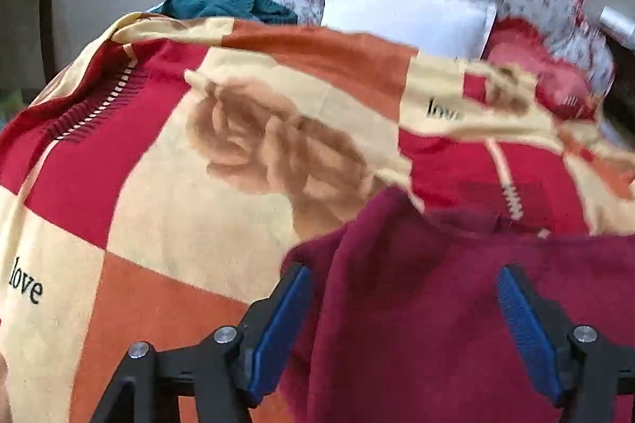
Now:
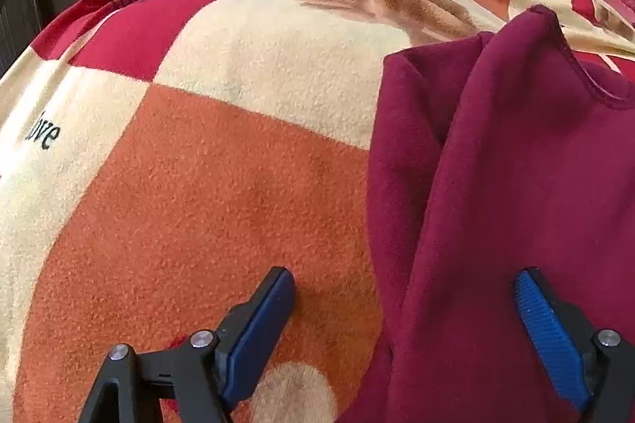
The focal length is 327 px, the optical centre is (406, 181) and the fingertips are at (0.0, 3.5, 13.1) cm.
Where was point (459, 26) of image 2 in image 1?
[340, 165]
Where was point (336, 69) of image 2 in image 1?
[240, 248]
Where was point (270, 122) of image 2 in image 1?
[202, 293]
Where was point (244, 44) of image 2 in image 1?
[170, 226]
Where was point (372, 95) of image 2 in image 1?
[267, 273]
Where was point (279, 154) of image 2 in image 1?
[213, 318]
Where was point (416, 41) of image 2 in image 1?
[297, 213]
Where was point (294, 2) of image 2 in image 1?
[202, 163]
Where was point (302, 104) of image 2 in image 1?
[221, 277]
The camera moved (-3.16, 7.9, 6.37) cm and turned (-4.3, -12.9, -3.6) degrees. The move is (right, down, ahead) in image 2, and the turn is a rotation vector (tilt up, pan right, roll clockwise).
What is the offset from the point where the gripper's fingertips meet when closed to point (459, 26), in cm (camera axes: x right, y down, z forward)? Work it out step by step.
In image 1: (340, 165)
Lens distortion: too large to triangulate
Estimated depth ≈ 22.0 cm
Right of the camera ≈ 4.0 cm
Down from the camera ≈ -11.5 cm
From the fingertips = (right, down, depth) - fingertips = (4.0, -11.5, 22.0) - (0.0, 3.5, 13.1) = (4.0, -15.0, 8.9) cm
Is that point where the fingertips would close? no
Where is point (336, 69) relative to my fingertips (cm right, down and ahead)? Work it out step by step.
In image 1: (240, 248)
Lens distortion: too large to triangulate
Estimated depth ≈ 15.2 cm
Right of the camera ≈ -3.4 cm
Down from the camera ≈ -5.6 cm
From the fingertips = (right, down, depth) - fingertips = (-3.4, -5.6, 15.2) - (0.0, 3.5, 13.1) = (-3.4, -9.1, 2.1) cm
Is that point where the fingertips would close? no
